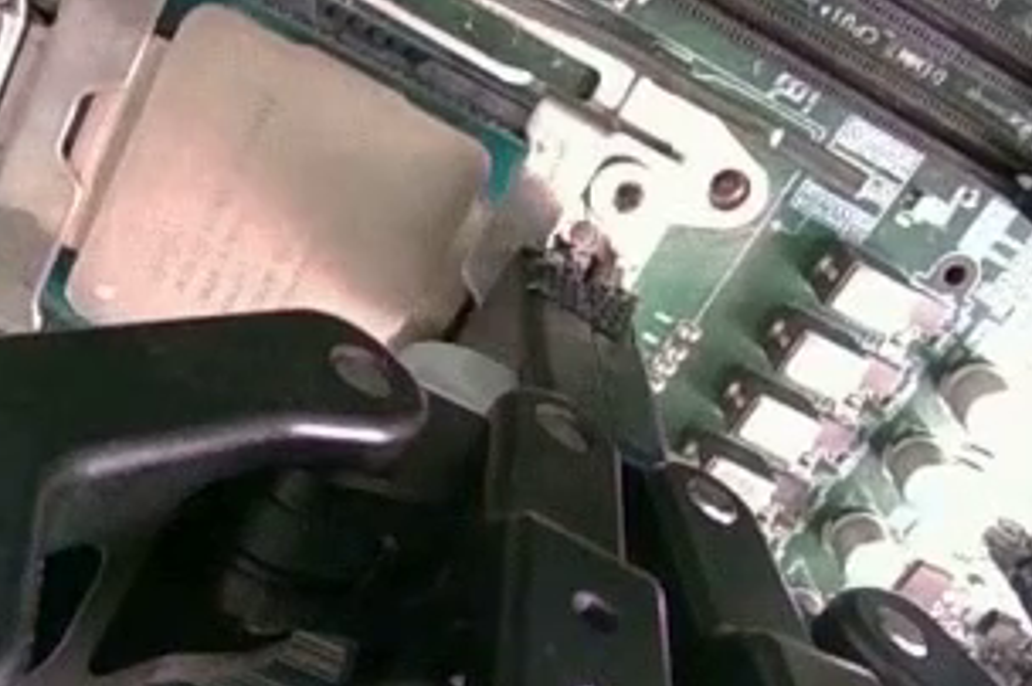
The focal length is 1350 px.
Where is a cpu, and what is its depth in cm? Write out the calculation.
Location: (256, 191)
Endpoints: (124, 149), (465, 294)
Span in pixels = √((465 − 124)² + (294 − 149)²) = 371 px
Actual span ≈ 4.3 cm
Depth = focal length × actual span ÷ span in pixels = 1350 × 4.3 ÷ 371 = 15.6 cm
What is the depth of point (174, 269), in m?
0.161
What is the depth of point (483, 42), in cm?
15.3
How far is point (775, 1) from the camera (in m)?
0.150
